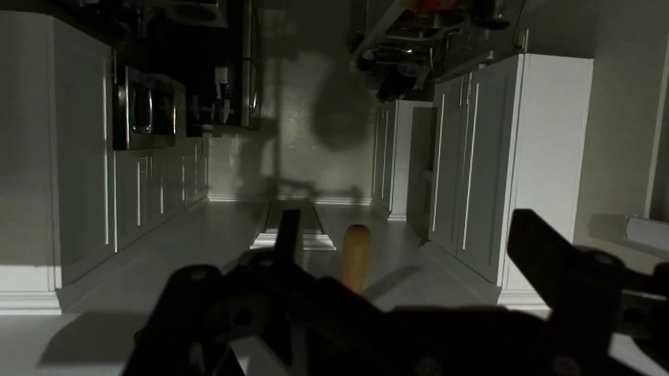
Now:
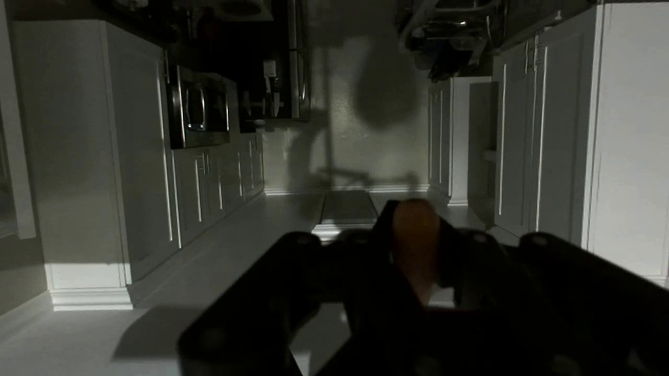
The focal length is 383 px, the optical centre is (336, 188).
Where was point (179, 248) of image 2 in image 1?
[114, 253]
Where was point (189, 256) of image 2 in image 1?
[125, 260]
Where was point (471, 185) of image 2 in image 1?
[410, 201]
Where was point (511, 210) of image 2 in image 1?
[443, 228]
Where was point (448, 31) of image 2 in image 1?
[396, 56]
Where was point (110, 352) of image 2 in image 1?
[36, 359]
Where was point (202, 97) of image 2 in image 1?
[149, 99]
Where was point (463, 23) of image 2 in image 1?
[409, 51]
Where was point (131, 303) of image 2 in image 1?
[60, 308]
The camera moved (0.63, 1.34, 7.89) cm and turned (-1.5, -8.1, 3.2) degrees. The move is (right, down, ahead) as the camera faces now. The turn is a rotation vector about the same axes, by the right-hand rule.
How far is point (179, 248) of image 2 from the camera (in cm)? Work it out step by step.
Same point in image 1: (114, 253)
Lens distortion: small
Corrected for the turn = (114, 253) rotated by (1.5, 8.1, -3.2) degrees = (185, 249)
Shift in x = 185 - 179 = 6 px, too small to triangulate
Depth by eye ≈ 194.2 cm
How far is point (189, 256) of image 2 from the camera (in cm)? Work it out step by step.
Same point in image 1: (125, 260)
Lens distortion: small
Corrected for the turn = (125, 260) rotated by (1.5, 8.1, -3.2) degrees = (195, 255)
Shift in x = 195 - 189 = 6 px, too small to triangulate
Depth by eye ≈ 203.9 cm
